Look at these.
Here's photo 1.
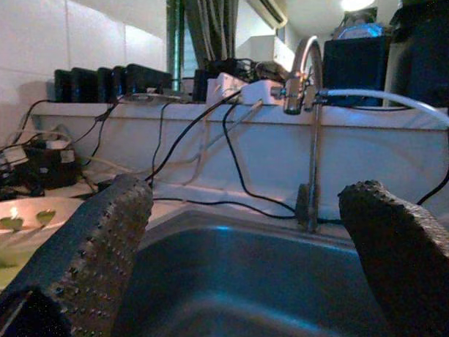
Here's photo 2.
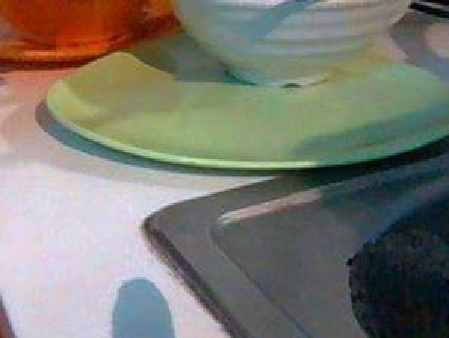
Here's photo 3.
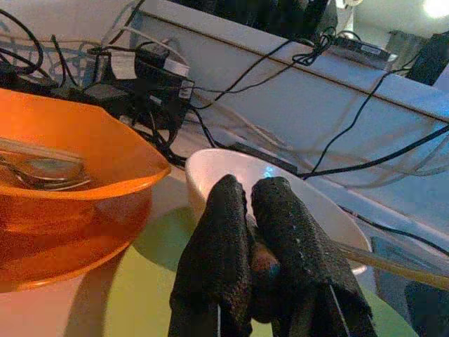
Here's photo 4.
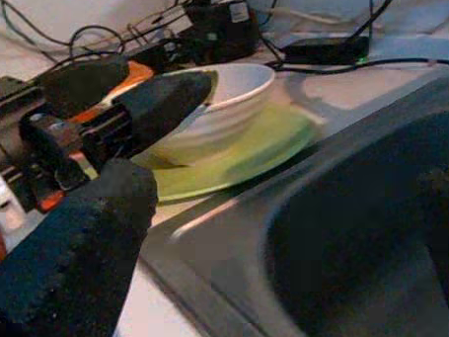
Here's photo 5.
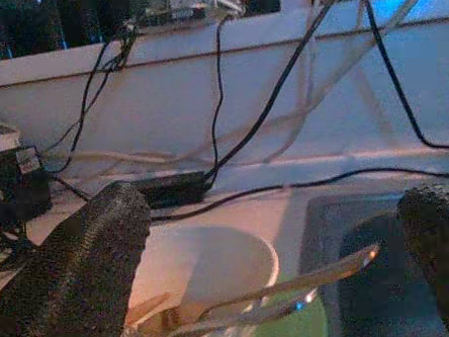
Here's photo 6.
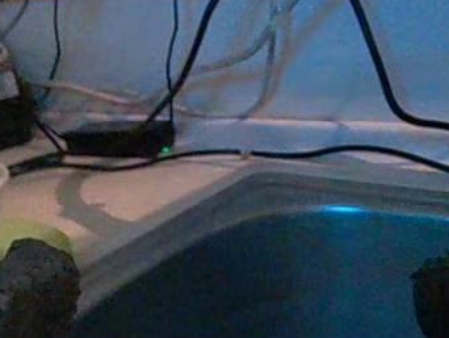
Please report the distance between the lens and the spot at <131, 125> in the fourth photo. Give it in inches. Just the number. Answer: 7.5
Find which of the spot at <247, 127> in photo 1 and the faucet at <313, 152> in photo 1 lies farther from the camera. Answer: spot at <247, 127> in photo 1
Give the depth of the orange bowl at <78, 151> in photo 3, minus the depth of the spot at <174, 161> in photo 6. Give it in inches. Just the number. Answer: -11.7
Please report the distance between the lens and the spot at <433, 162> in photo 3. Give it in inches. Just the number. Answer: 16.9
